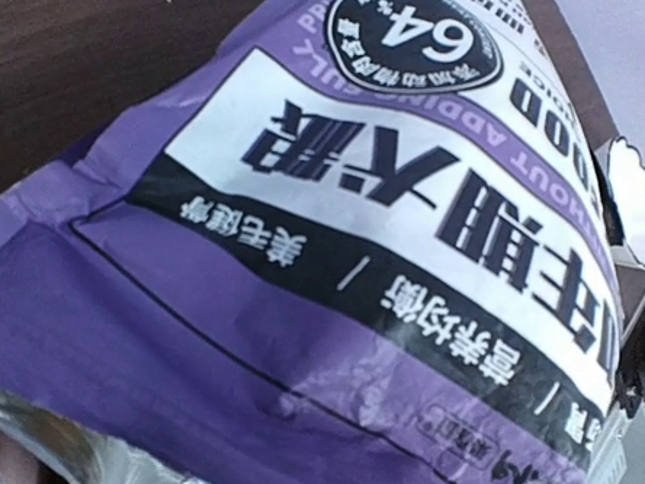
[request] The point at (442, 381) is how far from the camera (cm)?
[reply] 9.3cm
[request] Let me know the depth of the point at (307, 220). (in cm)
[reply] 10.9cm
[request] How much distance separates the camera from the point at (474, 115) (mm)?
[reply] 133mm
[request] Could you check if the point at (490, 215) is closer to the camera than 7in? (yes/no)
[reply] Yes
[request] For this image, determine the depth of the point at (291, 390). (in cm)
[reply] 8.7cm
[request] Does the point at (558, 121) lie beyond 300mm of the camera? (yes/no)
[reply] No
